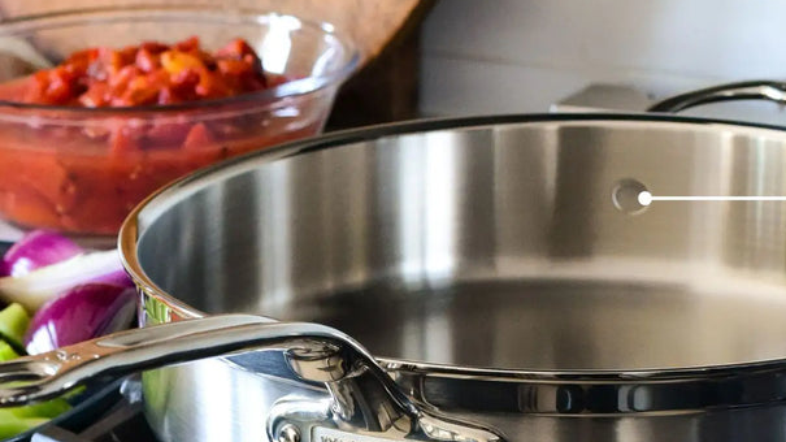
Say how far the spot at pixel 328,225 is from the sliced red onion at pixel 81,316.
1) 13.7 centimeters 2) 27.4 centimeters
1
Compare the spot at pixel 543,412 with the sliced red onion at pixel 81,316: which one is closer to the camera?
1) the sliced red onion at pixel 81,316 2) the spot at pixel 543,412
2
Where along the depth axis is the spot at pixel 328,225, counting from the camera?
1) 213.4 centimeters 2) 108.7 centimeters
2
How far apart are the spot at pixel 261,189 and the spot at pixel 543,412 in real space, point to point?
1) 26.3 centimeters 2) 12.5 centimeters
1
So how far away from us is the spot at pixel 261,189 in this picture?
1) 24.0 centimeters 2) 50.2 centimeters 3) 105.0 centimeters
3
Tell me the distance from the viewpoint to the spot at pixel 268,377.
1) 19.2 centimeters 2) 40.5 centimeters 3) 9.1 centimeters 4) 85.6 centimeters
4
